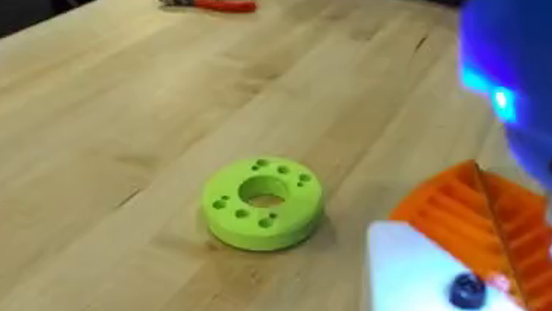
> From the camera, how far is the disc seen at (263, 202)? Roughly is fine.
approx. 42 cm
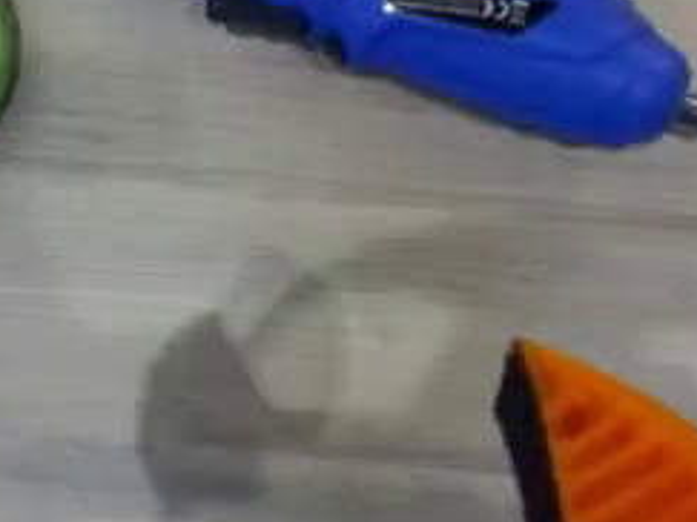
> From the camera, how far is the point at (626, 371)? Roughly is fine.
approx. 37 cm
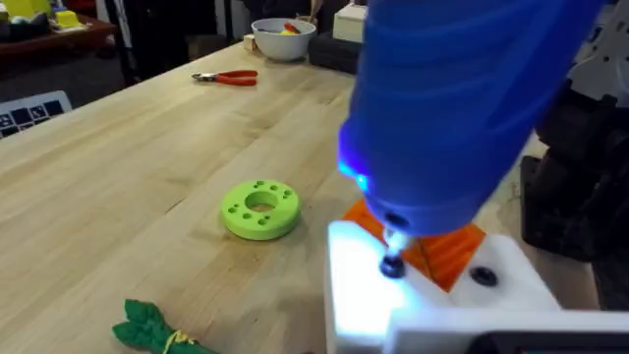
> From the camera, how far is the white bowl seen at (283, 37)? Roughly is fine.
approx. 80 cm
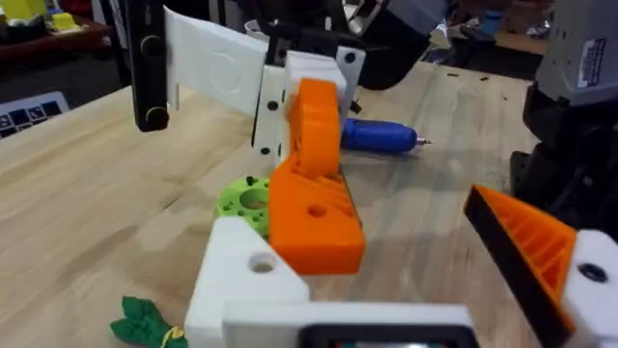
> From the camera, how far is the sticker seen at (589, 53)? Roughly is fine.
approx. 32 cm
